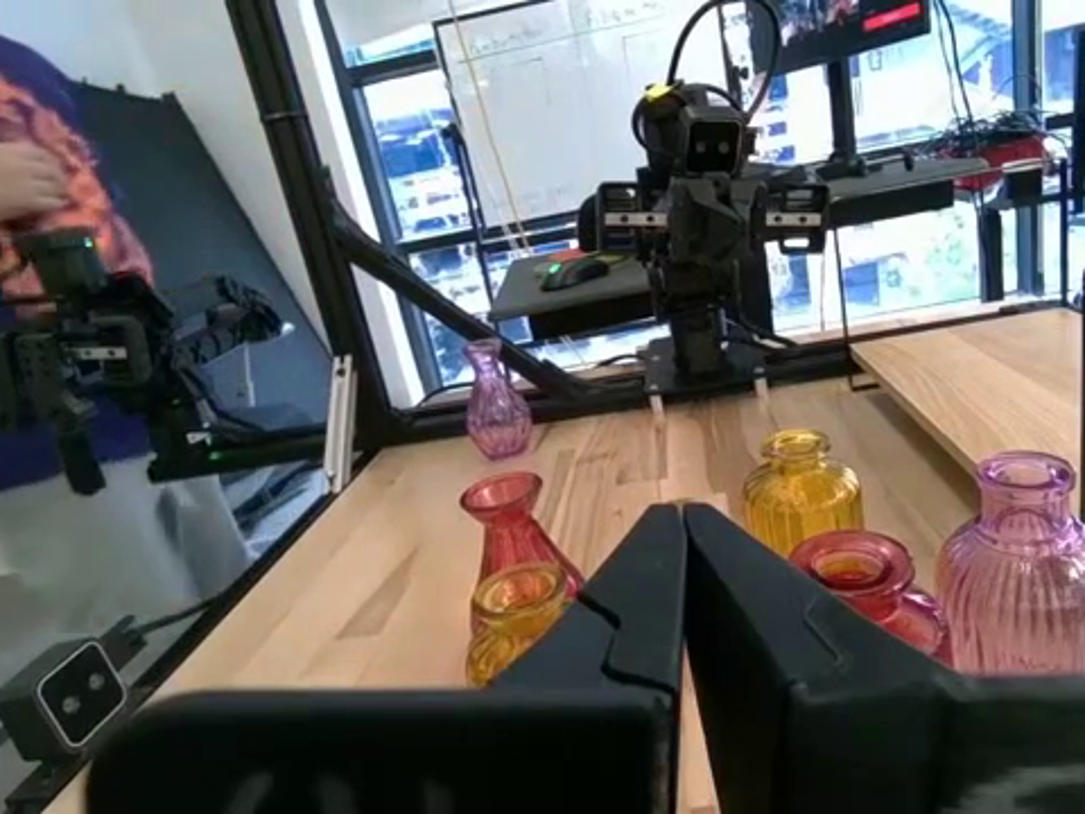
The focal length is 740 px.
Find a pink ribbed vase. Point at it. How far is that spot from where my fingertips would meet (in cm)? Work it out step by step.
Where the fingertips would meet: at (686, 531), depth ≈ 10.9 cm
Pink ribbed vase: at (500, 419), depth ≈ 69.4 cm
Forward = object depth - fingertip depth = 69.4 - 10.9 = 58.5 cm
Right of the fingertips ≈ -11.9 cm
Down from the fingertips ≈ -0.6 cm
Straight-line distance = √(forward² + right² + down²) = √(58.5² + (-11.9)² + (-0.6)²) = 59.7 cm
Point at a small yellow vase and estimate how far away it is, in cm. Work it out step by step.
Pixel: (803, 489)
Edges: (747, 508), (848, 468)
Size in the image = √((848 - 747)² + (508 - 468)²) = 109 px
Physical size ≈ 5.5 cm
Distance = focal length × physical size / size in the image = 740 × 5.5 / 109 = 37.3 cm
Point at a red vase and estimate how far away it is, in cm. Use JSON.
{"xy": [857, 564], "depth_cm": 21.1}
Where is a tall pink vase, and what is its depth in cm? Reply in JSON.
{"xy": [1034, 591], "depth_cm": 23.7}
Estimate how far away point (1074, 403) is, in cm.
47.9
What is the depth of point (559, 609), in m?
0.261
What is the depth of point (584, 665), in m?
0.061
